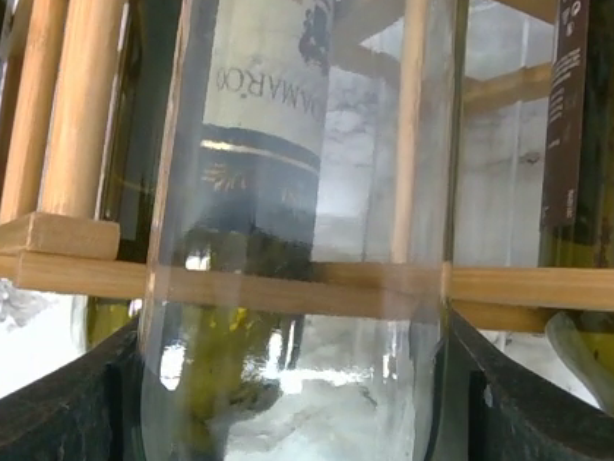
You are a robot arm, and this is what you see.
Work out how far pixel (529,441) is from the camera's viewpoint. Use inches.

2.8 in.

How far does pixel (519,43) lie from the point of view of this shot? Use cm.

35.4 cm.

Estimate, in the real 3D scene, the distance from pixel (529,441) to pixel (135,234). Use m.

0.146 m.

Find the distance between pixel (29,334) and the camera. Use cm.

42.0 cm.

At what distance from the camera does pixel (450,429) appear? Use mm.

105 mm.

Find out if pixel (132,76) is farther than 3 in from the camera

Yes.

